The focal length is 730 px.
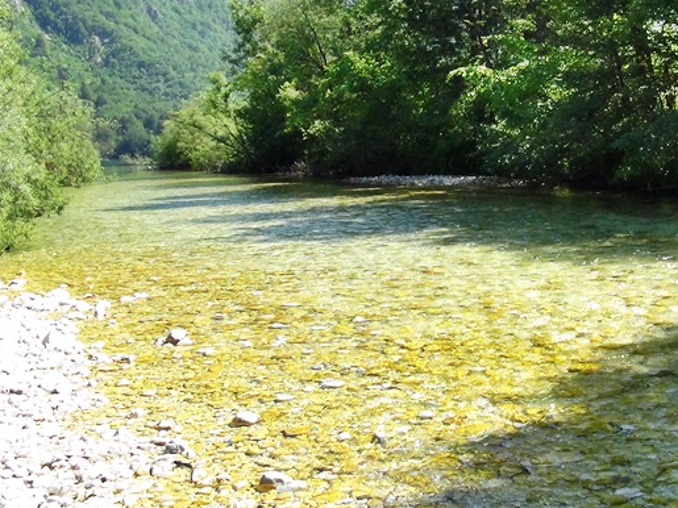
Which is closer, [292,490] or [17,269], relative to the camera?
[292,490]

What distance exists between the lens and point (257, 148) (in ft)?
195

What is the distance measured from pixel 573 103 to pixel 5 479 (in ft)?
68.3

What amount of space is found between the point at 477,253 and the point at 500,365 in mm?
6413

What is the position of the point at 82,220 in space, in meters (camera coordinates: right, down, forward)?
(-8.36, -1.19, 26.34)

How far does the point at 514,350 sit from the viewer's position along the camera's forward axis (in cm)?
726

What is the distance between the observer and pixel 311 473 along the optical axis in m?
5.13

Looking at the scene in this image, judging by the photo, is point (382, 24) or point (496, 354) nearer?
point (496, 354)

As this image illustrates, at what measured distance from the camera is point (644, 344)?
23.2 feet

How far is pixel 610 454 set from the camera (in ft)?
16.0

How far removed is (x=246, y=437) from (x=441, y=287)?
5201 mm

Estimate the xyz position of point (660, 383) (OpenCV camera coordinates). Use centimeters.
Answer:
(274, 112, 600)

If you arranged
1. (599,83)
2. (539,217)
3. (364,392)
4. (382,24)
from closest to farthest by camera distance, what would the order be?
(364,392), (539,217), (599,83), (382,24)

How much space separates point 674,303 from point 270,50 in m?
51.3

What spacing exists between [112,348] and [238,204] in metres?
21.0

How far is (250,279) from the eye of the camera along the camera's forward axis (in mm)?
12379

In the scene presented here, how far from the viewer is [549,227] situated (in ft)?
52.2

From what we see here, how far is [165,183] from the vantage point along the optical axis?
5563cm

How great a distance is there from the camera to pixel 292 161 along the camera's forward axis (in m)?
57.1

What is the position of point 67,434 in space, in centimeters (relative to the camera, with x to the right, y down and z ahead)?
(-200, 135, 611)

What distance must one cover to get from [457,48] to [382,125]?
7.05 m

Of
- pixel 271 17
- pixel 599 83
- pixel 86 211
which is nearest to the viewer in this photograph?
pixel 599 83

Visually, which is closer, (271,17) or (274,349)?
(274,349)
